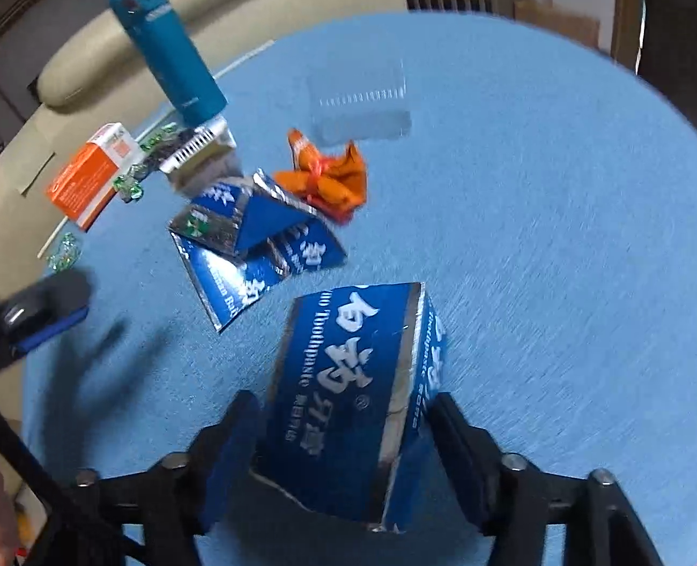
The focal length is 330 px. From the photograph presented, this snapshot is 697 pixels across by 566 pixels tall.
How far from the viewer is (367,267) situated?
0.182 metres

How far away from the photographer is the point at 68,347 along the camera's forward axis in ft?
0.729

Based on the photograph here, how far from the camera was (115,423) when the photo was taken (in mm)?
170

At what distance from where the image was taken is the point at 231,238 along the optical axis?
0.171 m

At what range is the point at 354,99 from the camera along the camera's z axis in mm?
228

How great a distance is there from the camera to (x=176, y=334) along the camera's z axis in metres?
0.193

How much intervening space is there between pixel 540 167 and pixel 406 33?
0.341 meters

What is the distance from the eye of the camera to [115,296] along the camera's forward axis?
23.3 cm

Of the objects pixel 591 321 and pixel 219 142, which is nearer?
pixel 591 321

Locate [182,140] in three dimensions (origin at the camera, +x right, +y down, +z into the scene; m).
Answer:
(-0.188, -0.167, 0.319)

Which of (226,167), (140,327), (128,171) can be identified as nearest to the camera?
(226,167)

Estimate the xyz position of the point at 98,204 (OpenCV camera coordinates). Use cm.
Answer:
(-30.9, -10.5, 31.7)

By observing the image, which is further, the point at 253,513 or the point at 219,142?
the point at 219,142

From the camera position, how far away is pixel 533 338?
0.457 ft

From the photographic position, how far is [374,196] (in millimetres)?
209

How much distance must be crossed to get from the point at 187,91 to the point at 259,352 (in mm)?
348

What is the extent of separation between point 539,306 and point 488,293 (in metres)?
0.028

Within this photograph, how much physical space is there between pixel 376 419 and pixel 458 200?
0.148 m

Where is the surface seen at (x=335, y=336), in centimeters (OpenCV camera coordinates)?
(-0.4, 1.8, 11.3)

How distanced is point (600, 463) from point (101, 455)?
0.984 ft

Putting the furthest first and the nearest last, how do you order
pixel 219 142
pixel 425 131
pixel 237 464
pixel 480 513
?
pixel 425 131, pixel 219 142, pixel 237 464, pixel 480 513

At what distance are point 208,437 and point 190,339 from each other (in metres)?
0.125
